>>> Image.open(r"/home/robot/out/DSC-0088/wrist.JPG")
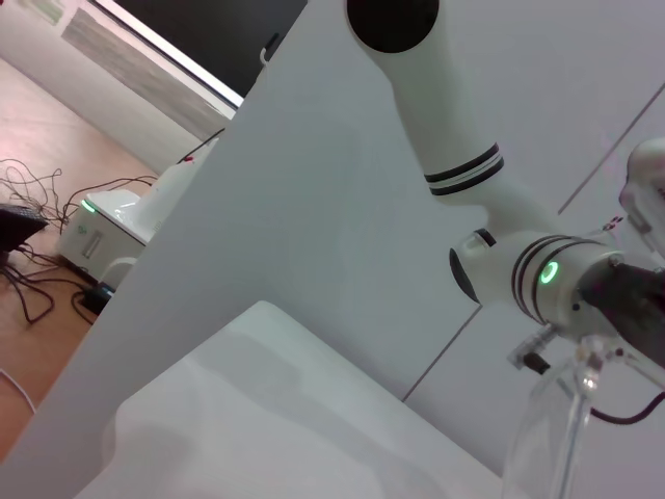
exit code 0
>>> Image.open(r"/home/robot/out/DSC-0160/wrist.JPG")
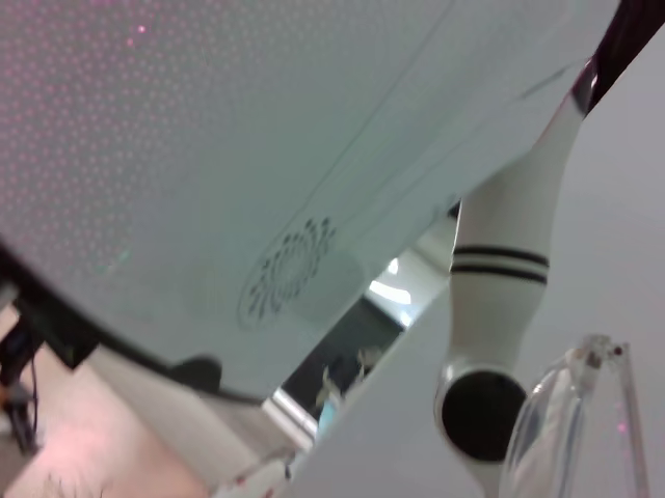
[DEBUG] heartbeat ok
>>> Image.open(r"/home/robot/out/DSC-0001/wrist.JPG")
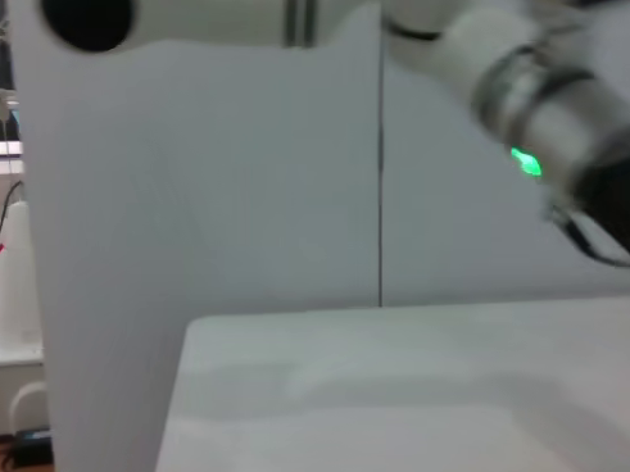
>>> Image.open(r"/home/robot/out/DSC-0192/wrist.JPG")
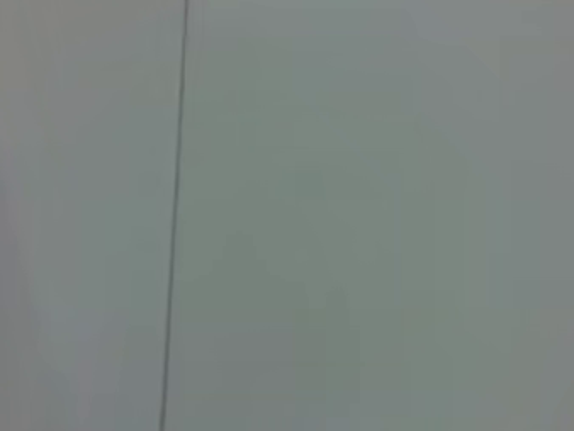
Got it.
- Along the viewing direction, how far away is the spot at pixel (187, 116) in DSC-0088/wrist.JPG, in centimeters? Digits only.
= 476.7
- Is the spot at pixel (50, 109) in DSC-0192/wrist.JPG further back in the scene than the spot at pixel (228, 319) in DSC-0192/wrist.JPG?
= Yep
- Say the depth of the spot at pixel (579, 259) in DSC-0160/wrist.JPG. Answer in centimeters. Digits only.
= 78.0
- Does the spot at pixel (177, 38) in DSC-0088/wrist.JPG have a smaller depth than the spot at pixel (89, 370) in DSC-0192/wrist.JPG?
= Nope
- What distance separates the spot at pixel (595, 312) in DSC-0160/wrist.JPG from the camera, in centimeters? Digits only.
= 75.3
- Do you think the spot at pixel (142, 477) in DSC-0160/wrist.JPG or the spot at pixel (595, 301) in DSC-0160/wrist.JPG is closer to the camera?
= spot at pixel (595, 301) in DSC-0160/wrist.JPG
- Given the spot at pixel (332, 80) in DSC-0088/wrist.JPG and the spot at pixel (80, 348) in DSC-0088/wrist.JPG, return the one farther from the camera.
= spot at pixel (80, 348) in DSC-0088/wrist.JPG
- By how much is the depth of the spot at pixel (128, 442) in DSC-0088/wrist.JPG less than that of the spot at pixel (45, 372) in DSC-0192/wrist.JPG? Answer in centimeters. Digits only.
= 31.3
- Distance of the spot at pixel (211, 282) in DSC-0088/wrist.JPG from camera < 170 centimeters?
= Yep
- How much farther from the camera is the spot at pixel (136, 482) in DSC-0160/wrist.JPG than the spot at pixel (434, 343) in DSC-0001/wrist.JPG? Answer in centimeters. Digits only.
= 241.3
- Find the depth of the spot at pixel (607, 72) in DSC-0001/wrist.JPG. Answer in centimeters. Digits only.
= 86.1
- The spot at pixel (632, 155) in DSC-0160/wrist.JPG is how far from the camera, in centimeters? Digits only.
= 81.1
